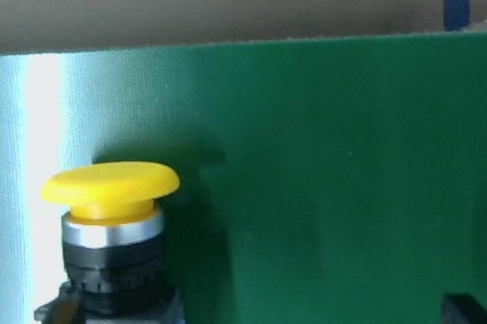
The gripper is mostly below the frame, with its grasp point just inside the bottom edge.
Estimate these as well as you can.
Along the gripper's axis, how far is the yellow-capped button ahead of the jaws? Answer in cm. 0.8
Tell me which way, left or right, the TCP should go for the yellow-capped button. left
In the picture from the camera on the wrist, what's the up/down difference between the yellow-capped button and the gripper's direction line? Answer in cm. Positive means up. 3.1
